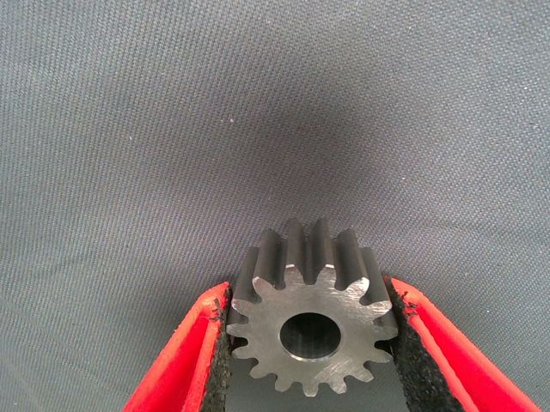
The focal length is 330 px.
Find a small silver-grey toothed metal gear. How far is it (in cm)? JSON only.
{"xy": [310, 311], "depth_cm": 7.6}
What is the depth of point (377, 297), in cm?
7.6
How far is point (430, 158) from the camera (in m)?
0.09
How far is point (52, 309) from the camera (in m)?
0.12
